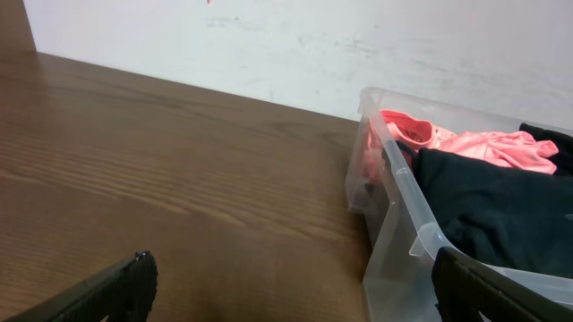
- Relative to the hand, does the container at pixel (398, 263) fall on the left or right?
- That's right.
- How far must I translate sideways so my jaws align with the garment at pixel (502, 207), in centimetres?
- My estimate is 15.8 cm right.
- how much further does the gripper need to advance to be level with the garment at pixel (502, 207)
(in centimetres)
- Approx. 10.5 cm.
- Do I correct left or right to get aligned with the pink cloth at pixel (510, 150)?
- Right for the pink cloth at pixel (510, 150).
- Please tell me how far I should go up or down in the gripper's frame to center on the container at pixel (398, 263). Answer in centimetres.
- Shift 10.0 cm down.
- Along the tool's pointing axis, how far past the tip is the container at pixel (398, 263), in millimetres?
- 99 mm forward.
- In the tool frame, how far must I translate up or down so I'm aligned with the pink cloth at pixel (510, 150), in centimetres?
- The gripper should go 5.5 cm down.
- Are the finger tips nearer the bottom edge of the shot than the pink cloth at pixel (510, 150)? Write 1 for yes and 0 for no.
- 1.
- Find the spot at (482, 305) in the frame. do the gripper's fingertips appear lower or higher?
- In the frame, the gripper's fingertips appear higher than the spot at (482, 305).
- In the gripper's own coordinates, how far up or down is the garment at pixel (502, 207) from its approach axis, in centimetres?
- Move the gripper 5.1 cm down.
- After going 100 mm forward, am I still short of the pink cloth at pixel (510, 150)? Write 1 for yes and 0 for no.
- 1
